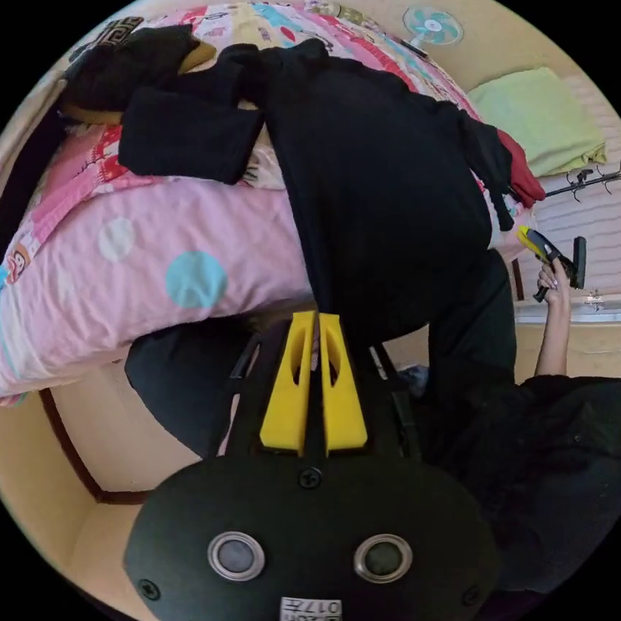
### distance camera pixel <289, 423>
65mm.

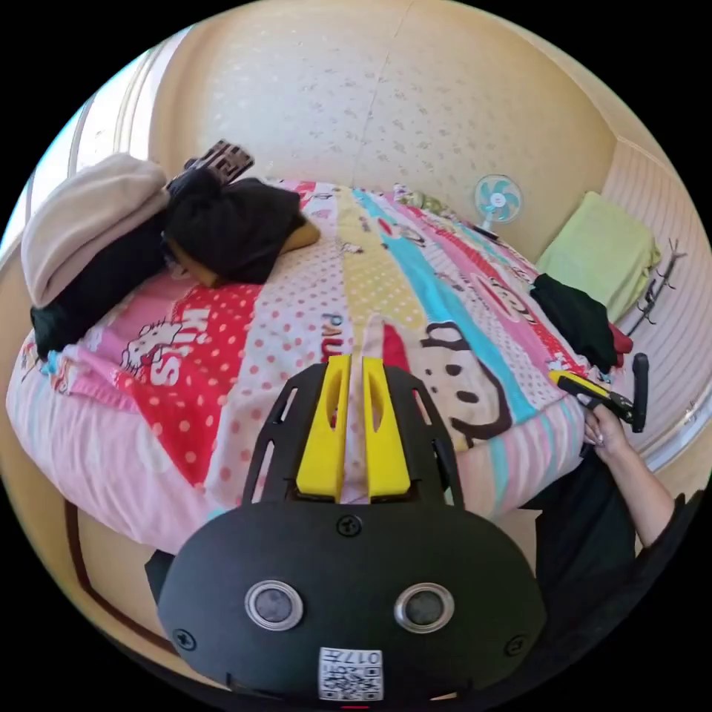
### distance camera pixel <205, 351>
198mm.

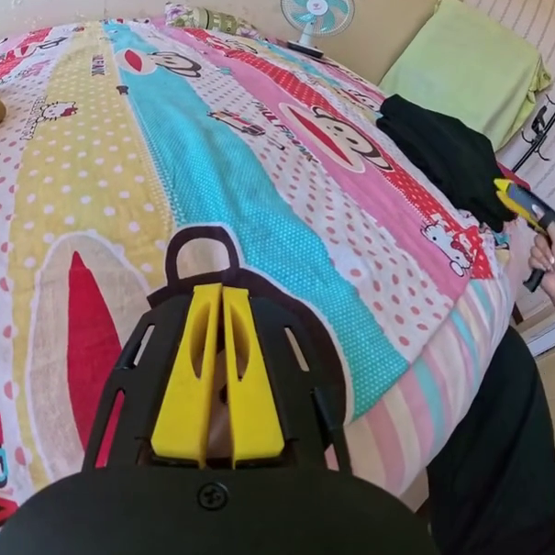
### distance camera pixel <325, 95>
628mm.

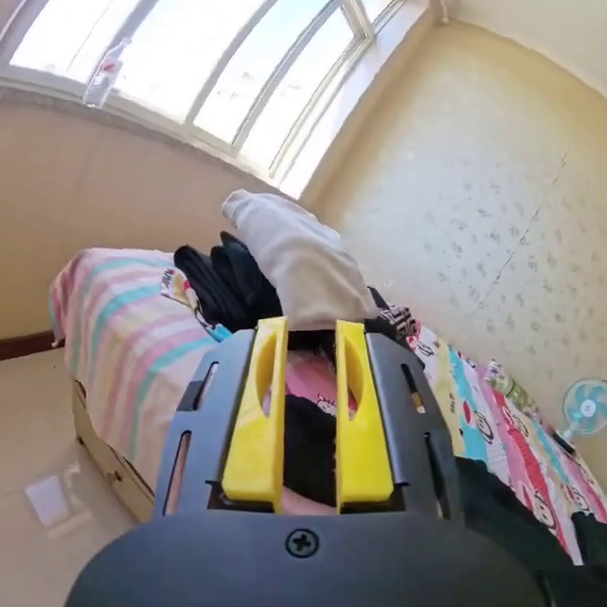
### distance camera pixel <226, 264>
613mm.

